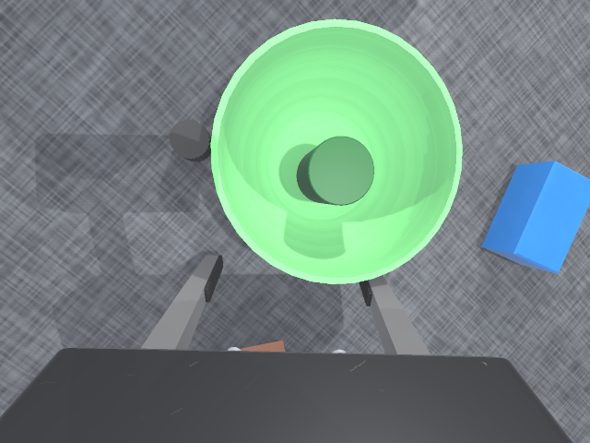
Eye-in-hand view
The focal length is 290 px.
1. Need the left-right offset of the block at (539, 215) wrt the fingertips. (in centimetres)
15.2 centimetres to the right.
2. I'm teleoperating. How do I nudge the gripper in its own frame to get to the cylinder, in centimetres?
2.3 centimetres to the right / 5.5 centimetres up / 0.5 centimetres back.
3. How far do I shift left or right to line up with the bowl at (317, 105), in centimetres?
1.6 centimetres to the right.
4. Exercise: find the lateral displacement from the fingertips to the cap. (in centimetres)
5.2 centimetres to the left.
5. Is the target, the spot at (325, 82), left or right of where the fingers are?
Right.
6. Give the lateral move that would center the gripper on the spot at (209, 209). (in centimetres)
4.8 centimetres to the left.
